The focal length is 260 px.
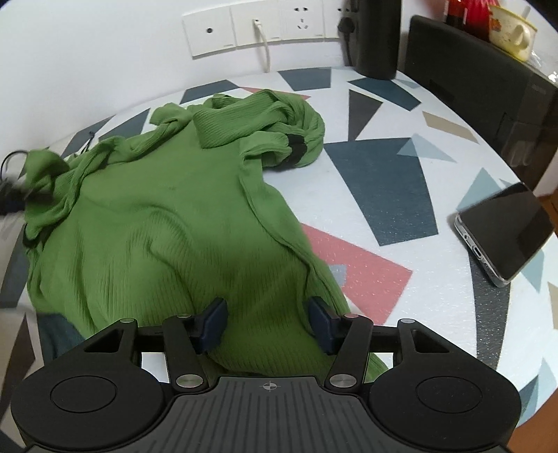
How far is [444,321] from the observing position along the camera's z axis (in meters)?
0.15

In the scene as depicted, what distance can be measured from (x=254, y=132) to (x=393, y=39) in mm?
339

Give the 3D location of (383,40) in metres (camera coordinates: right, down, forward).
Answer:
(0.201, -0.350, 0.317)

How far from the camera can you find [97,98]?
0.40 meters

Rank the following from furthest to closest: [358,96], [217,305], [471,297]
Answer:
[358,96]
[471,297]
[217,305]

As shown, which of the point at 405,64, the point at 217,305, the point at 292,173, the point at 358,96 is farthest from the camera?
the point at 405,64

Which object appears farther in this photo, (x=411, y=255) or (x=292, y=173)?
(x=292, y=173)

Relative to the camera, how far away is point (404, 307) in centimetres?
16.3

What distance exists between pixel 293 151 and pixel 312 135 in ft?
0.10

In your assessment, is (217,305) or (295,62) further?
(295,62)

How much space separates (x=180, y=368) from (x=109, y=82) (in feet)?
1.82

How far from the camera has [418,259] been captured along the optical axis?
181 mm

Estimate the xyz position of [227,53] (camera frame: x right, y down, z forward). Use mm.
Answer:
(-73, -354, 390)

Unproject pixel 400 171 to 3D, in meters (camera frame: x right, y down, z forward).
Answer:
(0.137, -0.074, 0.237)

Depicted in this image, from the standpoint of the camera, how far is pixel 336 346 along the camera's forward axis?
0.304 ft

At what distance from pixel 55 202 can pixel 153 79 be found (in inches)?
12.28

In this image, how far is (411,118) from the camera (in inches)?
11.57

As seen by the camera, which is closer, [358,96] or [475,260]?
[475,260]

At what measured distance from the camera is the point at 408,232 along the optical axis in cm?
19.6

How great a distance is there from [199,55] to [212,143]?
280 millimetres

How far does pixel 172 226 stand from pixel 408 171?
0.23 meters

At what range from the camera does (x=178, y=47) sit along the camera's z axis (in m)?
0.36

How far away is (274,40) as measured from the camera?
377 millimetres
